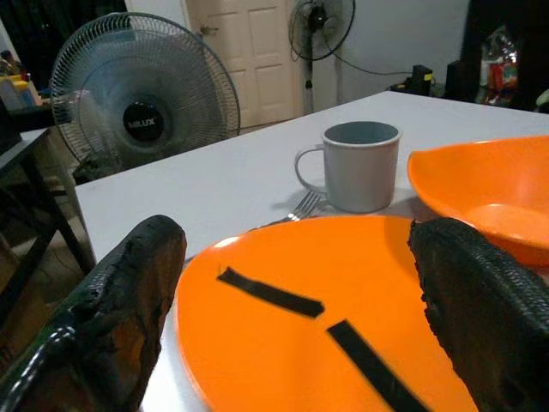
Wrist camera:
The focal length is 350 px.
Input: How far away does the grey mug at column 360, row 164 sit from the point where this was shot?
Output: 32.9 centimeters
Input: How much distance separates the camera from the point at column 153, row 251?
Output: 8.0 centimeters
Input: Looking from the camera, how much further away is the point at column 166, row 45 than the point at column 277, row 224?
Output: 44.4 centimeters
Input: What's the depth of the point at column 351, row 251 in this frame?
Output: 30.0 centimeters
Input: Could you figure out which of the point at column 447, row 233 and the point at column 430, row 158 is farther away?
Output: The point at column 430, row 158
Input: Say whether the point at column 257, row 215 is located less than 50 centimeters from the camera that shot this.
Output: Yep
